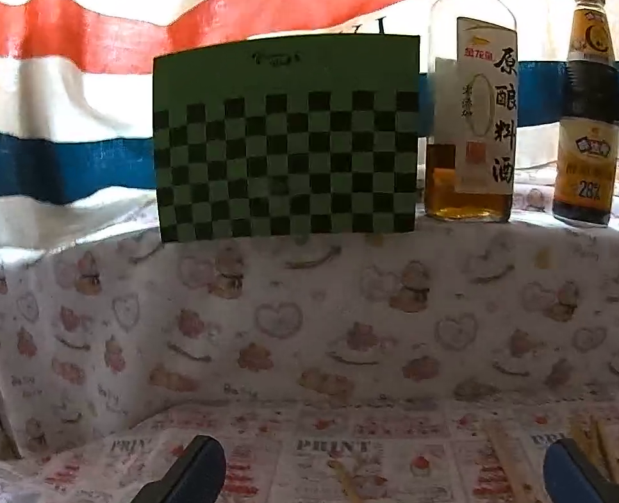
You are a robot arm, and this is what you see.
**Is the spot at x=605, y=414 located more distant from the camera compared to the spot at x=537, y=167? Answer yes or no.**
no

